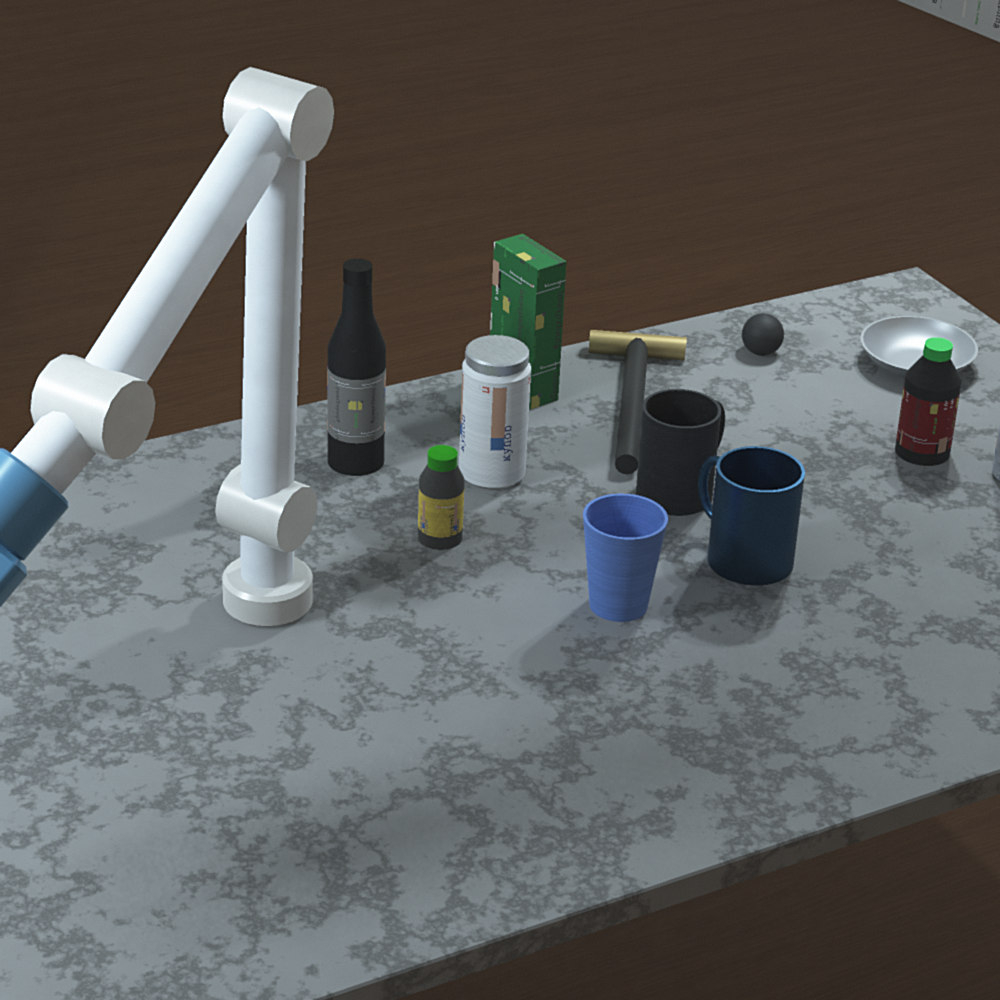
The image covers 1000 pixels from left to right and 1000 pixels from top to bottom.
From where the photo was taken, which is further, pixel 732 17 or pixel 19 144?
pixel 732 17

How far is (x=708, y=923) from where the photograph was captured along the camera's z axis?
300.7 centimetres

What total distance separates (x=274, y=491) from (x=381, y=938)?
48.3cm

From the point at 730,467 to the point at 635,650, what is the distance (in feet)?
0.763

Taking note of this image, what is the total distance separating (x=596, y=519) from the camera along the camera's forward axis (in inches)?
93.60

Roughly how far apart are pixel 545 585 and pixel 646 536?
0.493 feet

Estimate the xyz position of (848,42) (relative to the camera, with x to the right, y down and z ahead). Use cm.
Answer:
(77.4, -101.6, 548.6)

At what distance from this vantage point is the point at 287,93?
6.888 ft

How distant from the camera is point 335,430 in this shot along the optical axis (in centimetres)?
256.5

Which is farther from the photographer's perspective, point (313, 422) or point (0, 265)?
point (0, 265)

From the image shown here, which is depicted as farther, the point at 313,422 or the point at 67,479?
the point at 313,422

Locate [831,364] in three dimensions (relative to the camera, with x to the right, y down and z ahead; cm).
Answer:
(38.0, -15.5, 283.2)

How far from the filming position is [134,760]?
7.114 ft

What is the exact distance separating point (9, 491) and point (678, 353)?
3.625 ft

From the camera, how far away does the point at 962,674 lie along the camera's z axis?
2326mm

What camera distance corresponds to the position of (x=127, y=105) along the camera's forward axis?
503.6 cm

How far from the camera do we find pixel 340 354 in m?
2.515
